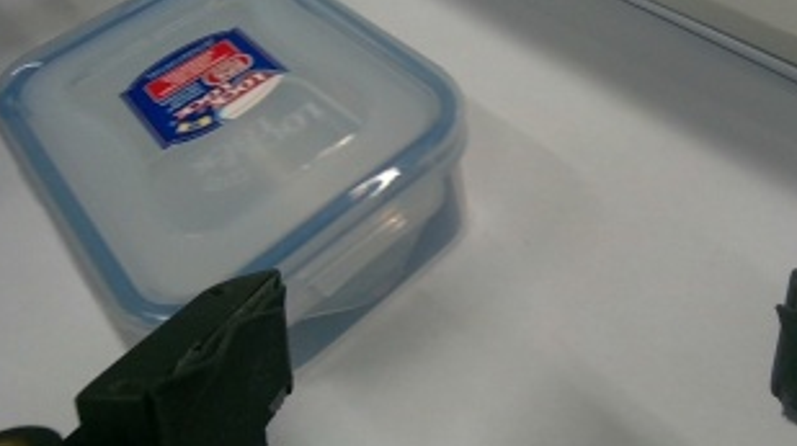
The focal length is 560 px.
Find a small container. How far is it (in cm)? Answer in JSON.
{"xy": [210, 86], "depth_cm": 15.1}
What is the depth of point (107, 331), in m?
0.17
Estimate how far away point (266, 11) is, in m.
0.16
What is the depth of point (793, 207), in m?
0.17
